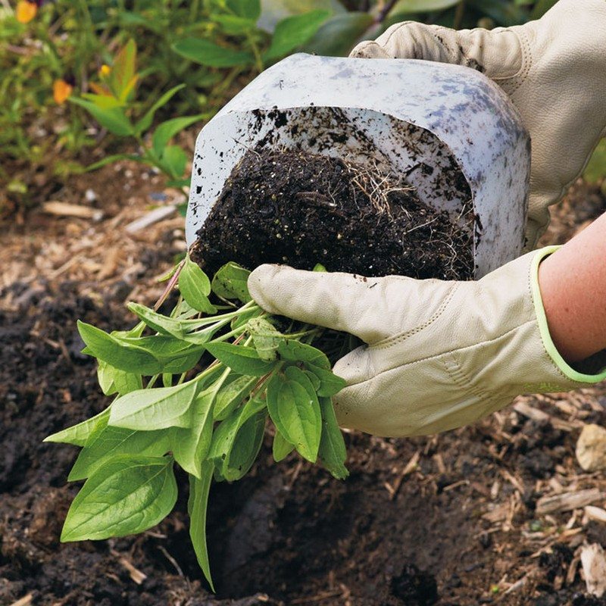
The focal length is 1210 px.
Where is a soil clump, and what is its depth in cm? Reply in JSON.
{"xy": [328, 220], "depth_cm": 58.0}
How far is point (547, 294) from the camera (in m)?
0.54
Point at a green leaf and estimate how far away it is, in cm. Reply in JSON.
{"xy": [201, 516], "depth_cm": 56.1}
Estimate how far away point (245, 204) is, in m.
0.59
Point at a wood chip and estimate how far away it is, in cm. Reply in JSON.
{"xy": [72, 210], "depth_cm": 99.0}
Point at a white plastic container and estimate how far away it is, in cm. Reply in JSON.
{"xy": [383, 135], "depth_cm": 58.4}
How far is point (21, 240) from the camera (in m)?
0.97
